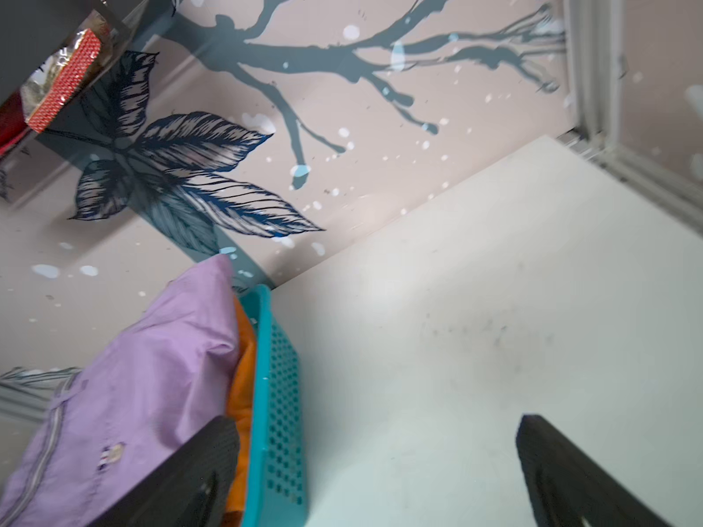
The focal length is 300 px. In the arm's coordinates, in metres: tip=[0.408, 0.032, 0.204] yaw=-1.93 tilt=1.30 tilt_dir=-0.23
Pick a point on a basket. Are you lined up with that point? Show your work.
Basket: pixel (275, 502)
Spot straight below the gripper: (493, 521)
Gap right in the picture ≈ -0.155 m
Gap up in the picture ≈ 0.012 m
Picture right, in the arm's axes = (cos(yaw), sin(yaw)) = (cos(-1.93), sin(-1.93)) = (-0.352, -0.936)
Picture up, in the arm's axes = (-sin(yaw), cos(yaw)) = (0.936, -0.352)
Move = gap right × picture right + gap up × picture up = -0.155 × (-0.352, -0.936) + 0.012 × (0.936, -0.352) = (0.066, 0.141) m
Goal = tip + move = (0.408, 0.032) + (0.066, 0.141) = (0.474, 0.173) m
Distance to move = √(0.066² + 0.141²) = 0.156 m
Lined up (within 0.02 m)? 0.156 ≥ 0.02, so no
